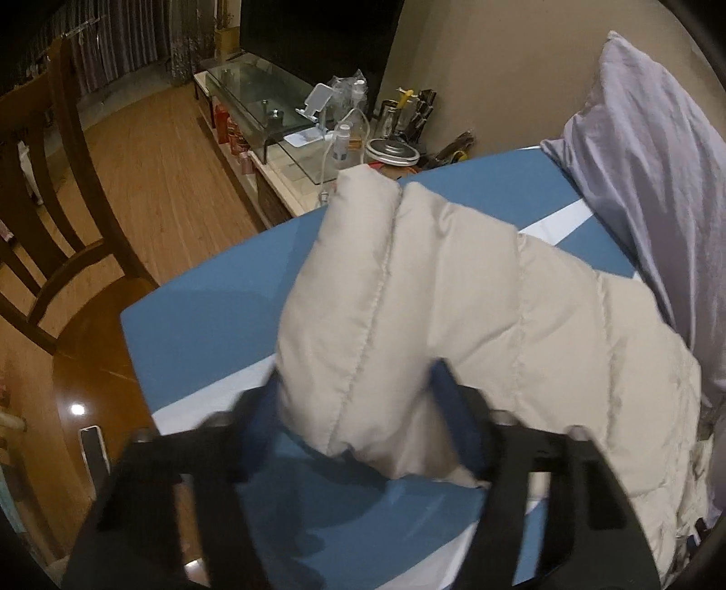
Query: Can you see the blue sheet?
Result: Yep
